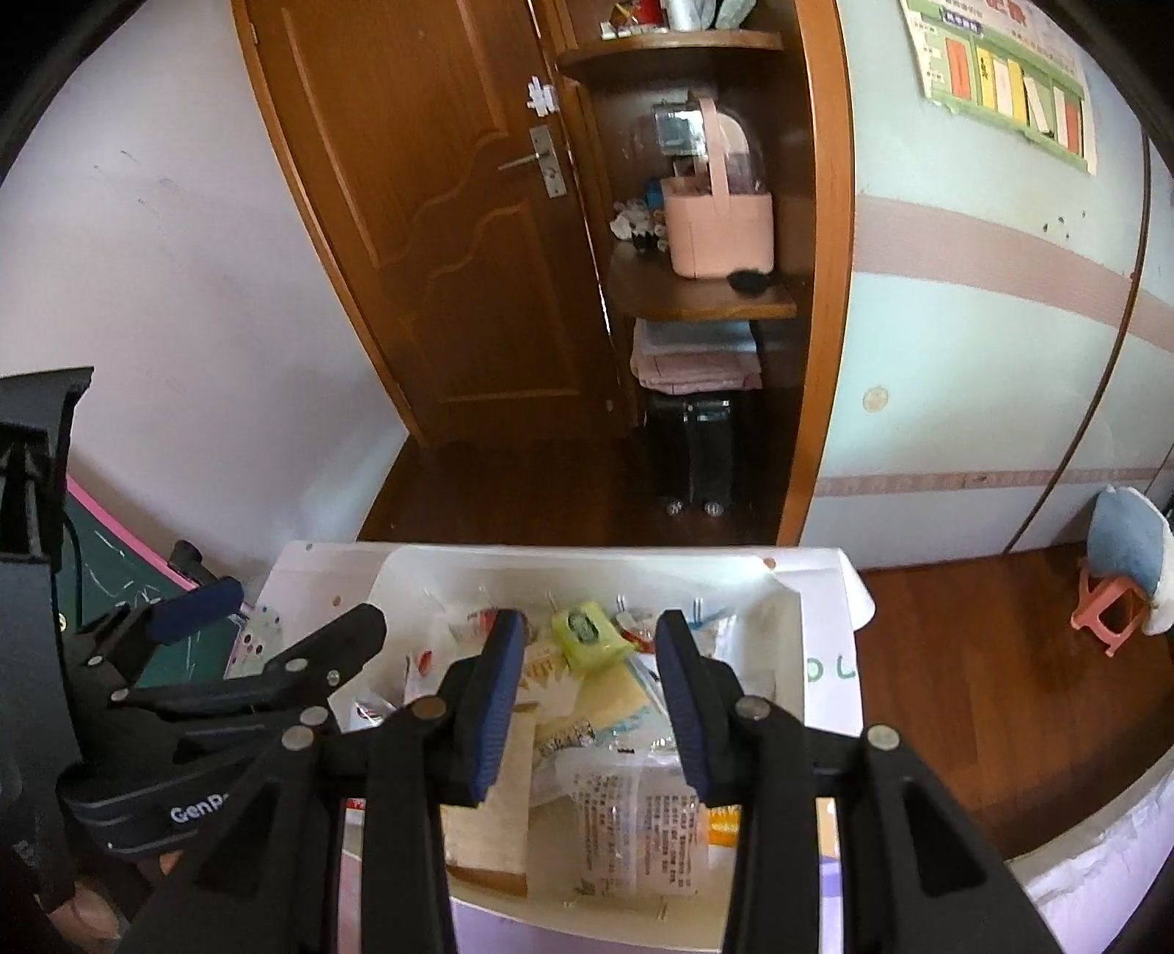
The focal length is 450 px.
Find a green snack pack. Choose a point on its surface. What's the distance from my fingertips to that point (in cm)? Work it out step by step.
Where the fingertips would meet: at (592, 629), depth ≈ 12.9 cm
Green snack pack: at (588, 641), depth ≈ 30.9 cm
Ahead = object depth - fingertip depth = 30.9 - 12.9 = 18.0 cm
Right of the fingertips ≈ -0.1 cm
Down from the fingertips ≈ 5.9 cm
Distance = √(ahead² + right² + down²) = √(18.0² + (-0.1)² + 5.9²) = 18.9 cm
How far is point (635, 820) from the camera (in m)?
0.207
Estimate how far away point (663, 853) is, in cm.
19.7
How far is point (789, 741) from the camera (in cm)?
6.4
